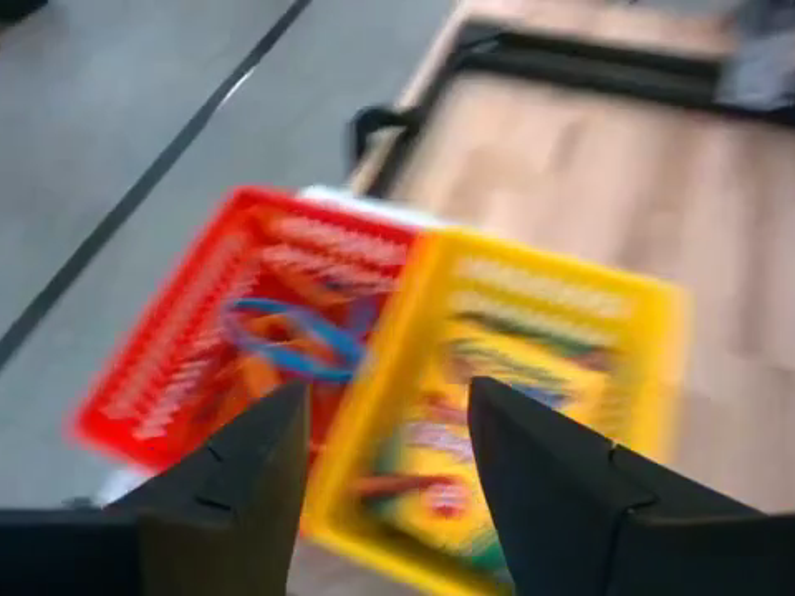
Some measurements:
the yellow basket seen at (595, 305) offset from the gripper tips along pointing direction - 13 cm
the yellow basket seen at (595, 305) side relative to gripper (left/right) - right
the red basket seen at (297, 257) forward distance from tips along the gripper's axis - 20 cm
